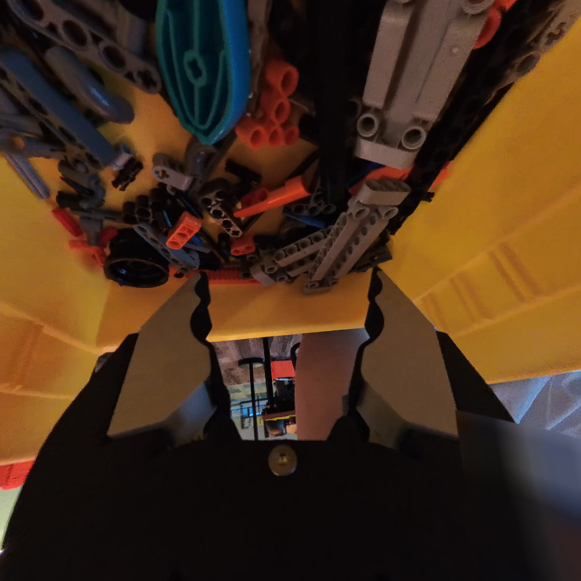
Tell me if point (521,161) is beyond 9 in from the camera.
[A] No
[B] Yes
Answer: [A] No
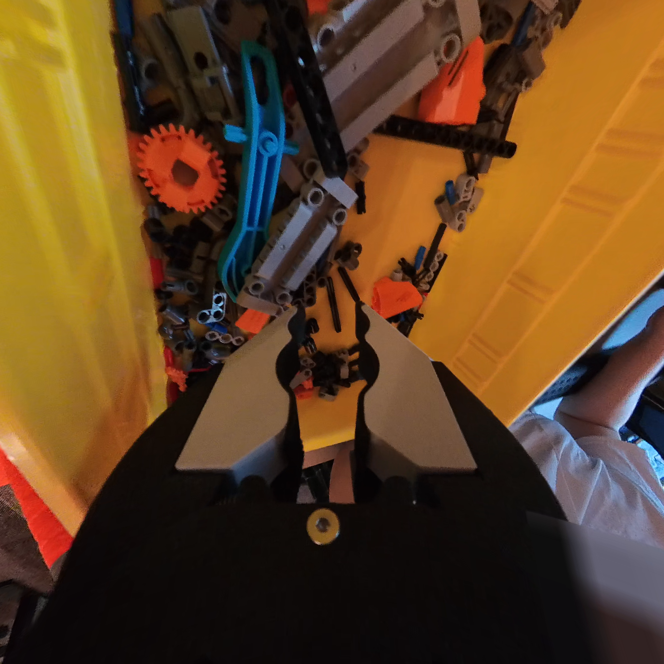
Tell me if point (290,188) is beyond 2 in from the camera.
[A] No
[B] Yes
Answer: [B] Yes
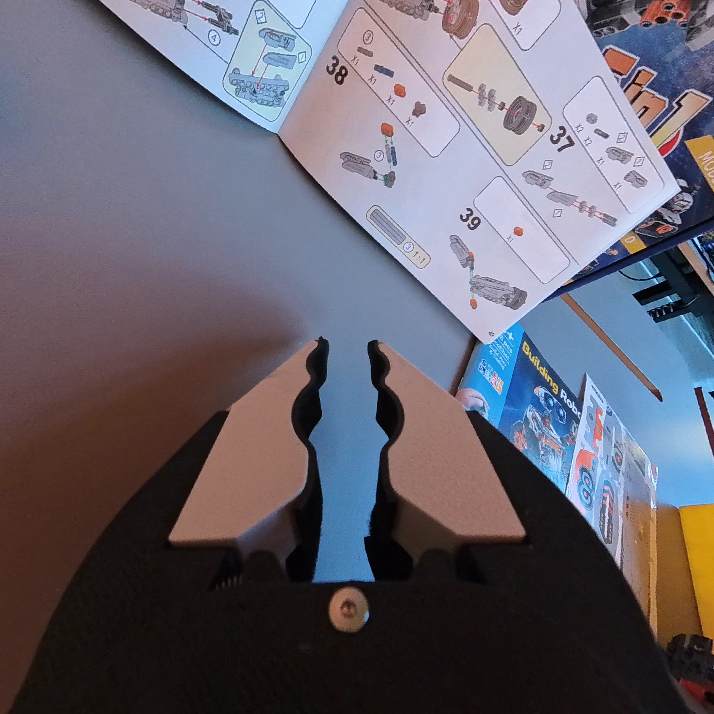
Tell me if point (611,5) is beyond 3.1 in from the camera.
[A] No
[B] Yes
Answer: [B] Yes
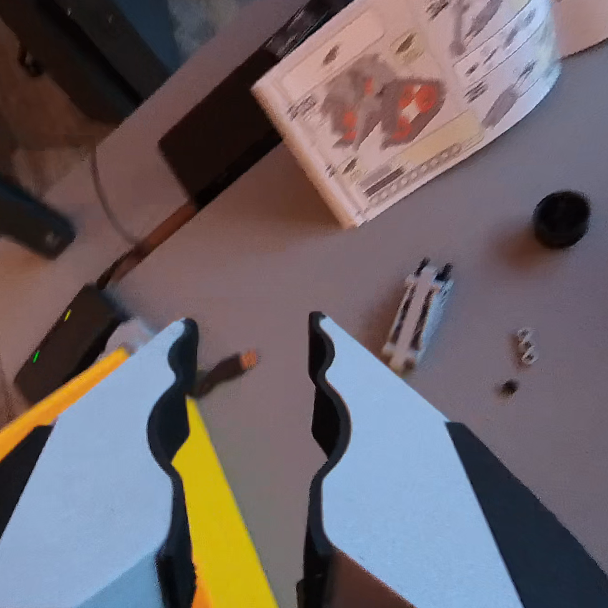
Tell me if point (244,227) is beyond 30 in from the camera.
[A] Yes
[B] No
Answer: [B] No
